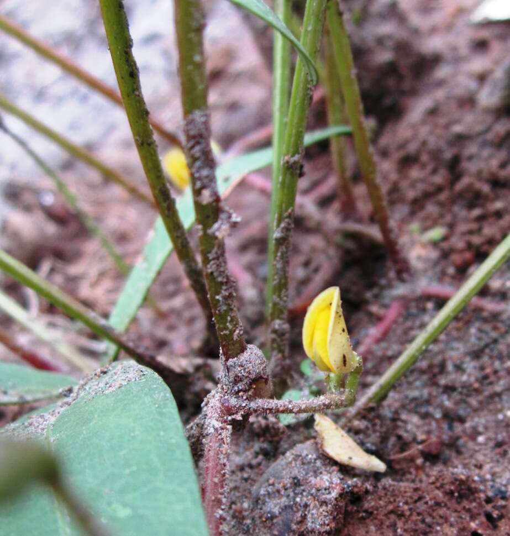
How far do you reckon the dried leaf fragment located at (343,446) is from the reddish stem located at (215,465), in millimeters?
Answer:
19 mm
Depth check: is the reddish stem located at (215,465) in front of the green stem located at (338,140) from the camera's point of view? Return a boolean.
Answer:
true
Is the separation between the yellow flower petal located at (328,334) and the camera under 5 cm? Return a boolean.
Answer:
false
